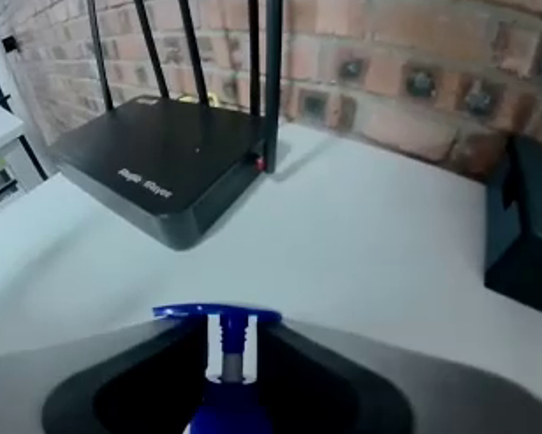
Input: Is point [296, 32] less than 50 centimeters out from the lens?
Output: yes
Input: How far from the camera would you say point [109, 303] is?
Output: 18 centimeters
Input: Quick sanity check: point [424, 304] more than 9 centimeters out from the camera?
Output: yes
